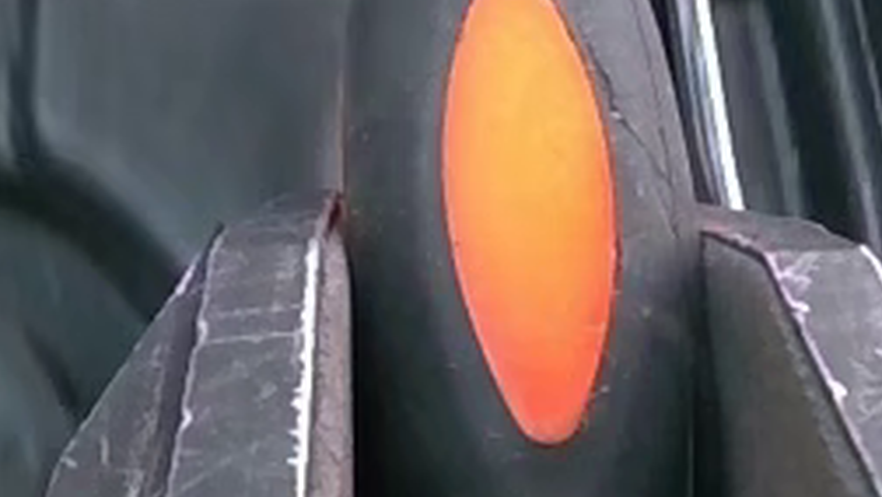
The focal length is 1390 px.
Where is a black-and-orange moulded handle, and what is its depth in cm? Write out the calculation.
Position in the image: (491, 159)
Edges: (346, 138), (678, 122)
Size in pixels = √((678 − 346)² + (138 − 122)²) = 332 px
Actual size ≈ 2.2 cm
Depth = focal length × actual size ÷ size in pixels = 1390 × 2.2 ÷ 332 = 9.2 cm
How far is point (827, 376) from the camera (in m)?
0.07
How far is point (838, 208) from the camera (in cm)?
14.7
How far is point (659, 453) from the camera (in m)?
0.08
